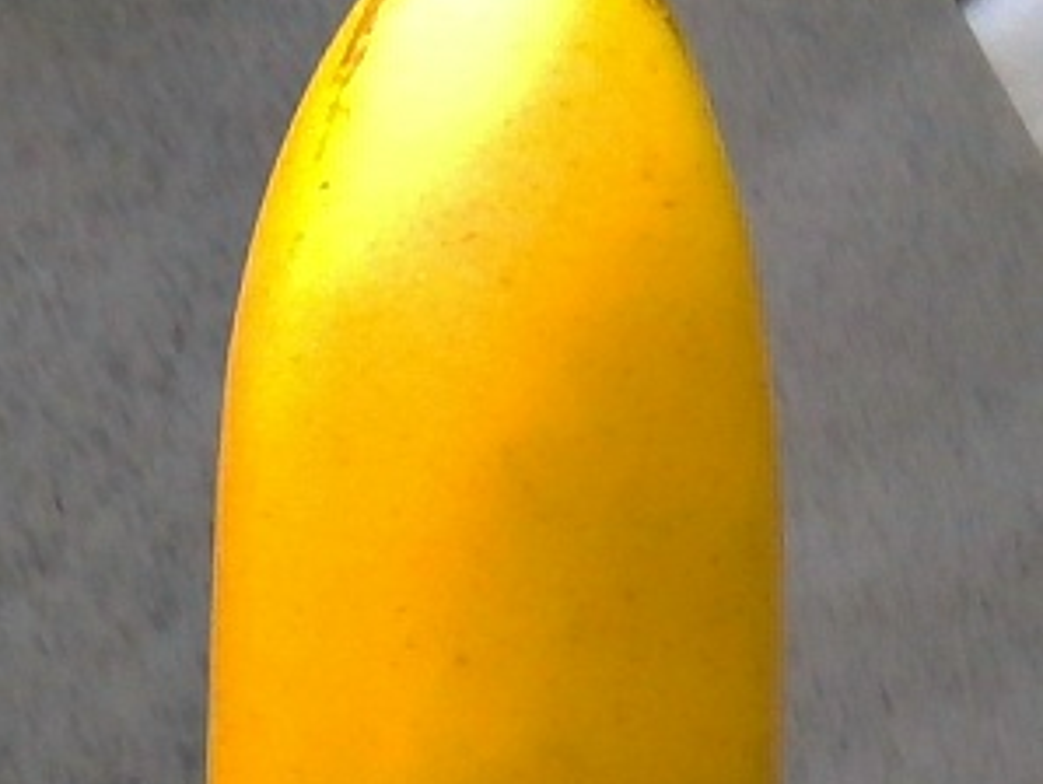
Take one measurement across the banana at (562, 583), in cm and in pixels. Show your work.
True size ≈ 3.3 cm
Edge pixels: (213, 593), (783, 577)
Apparent size = √((783 - 213)² + (593 - 577)²) = 570 px
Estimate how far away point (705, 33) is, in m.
0.42
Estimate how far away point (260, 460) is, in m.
0.08
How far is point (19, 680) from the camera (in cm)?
27.2
